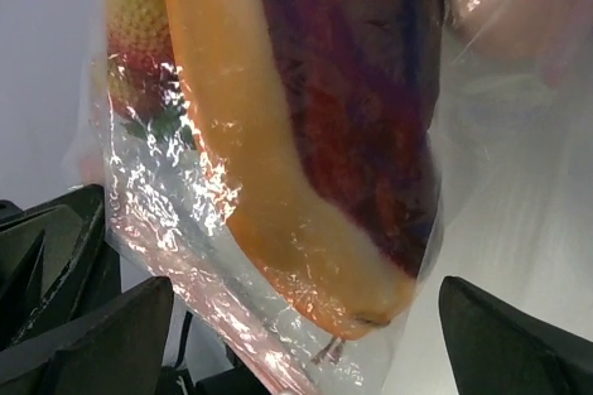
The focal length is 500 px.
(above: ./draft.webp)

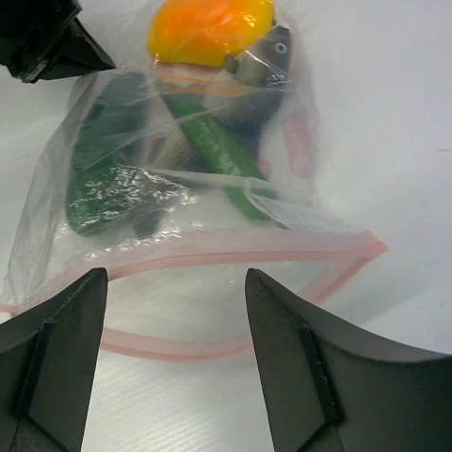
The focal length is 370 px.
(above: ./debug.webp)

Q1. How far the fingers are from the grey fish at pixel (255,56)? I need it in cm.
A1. 23.1 centimeters.

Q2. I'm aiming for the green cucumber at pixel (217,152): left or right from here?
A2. Right.

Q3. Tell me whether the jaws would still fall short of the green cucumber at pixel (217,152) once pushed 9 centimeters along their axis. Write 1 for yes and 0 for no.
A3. 1

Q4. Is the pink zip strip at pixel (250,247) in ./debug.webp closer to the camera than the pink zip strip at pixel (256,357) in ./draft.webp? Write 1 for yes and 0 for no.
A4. 0

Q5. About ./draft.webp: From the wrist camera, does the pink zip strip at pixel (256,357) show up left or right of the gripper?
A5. Left.

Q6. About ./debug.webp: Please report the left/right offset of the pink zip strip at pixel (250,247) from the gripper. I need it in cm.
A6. Right: 4.8 centimeters.

